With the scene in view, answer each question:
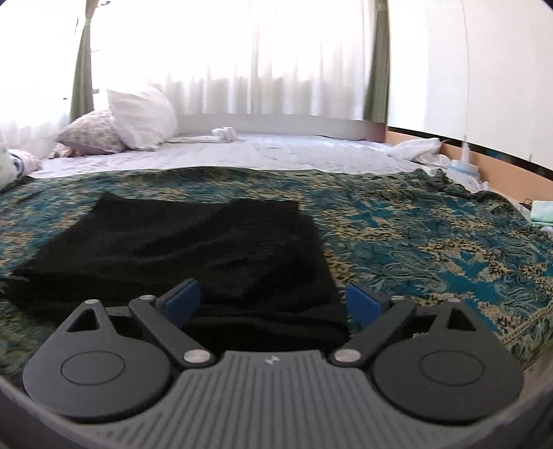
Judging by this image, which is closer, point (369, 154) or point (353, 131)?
point (369, 154)

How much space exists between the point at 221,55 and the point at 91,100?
1.022 m

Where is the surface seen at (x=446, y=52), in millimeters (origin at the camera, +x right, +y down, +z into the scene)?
(831, -799, 839)

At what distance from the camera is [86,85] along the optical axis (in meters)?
1.335

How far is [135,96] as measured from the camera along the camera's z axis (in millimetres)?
1045

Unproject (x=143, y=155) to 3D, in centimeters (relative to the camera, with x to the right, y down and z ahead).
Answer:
(-52.4, -25.7, 93.2)

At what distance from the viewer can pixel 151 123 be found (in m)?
1.112

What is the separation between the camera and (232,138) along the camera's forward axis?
1.347 metres

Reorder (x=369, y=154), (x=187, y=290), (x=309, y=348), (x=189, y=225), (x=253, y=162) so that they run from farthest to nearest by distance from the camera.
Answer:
(x=369, y=154)
(x=253, y=162)
(x=189, y=225)
(x=309, y=348)
(x=187, y=290)

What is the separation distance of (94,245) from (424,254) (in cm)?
39.9

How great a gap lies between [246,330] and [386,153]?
1053 millimetres

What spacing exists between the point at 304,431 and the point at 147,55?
205.5 centimetres

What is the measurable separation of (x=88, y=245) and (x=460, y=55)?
1.396 m

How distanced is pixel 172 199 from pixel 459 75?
1229mm

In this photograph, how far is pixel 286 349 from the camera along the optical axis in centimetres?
15.2

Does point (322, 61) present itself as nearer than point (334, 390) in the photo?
No

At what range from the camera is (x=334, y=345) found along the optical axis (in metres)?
0.150

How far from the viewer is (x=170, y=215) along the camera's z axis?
1.034 ft

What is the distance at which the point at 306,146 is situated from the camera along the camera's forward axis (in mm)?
1171

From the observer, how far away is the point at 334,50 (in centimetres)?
150.5

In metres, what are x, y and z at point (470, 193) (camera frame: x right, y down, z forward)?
(0.468, -0.061, 0.483)

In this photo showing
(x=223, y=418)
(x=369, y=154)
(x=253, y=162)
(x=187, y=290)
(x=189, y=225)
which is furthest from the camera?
(x=369, y=154)

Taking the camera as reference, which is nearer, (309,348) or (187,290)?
(187,290)
